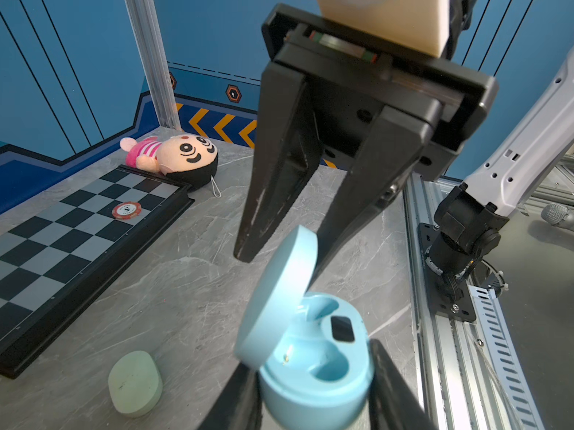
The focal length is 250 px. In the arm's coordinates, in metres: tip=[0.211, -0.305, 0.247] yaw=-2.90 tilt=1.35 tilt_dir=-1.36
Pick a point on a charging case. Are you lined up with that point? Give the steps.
Charging case: pixel (306, 394)
Spot straight below the gripper: (312, 355)
Offset right in the picture ≈ -0.004 m
Offset up in the picture ≈ -0.017 m
Picture right, in the arm's axes = (cos(yaw), sin(yaw)) = (cos(-2.90), sin(-2.90)) = (-0.971, -0.239)
Picture up, in the arm's axes = (-sin(yaw), cos(yaw)) = (0.239, -0.971)
Move = offset right × picture right + offset up × picture up = -0.004 × (-0.971, -0.239) + (-0.017) × (0.239, -0.971) = (0.000, 0.017) m
Target = tip + move = (0.211, -0.305) + (0.000, 0.017) = (0.211, -0.288) m
Length of the move = √(0.000² + 0.017²) = 0.017 m
Lined up (within 0.02 m)? 0.017 < 0.02, so yes
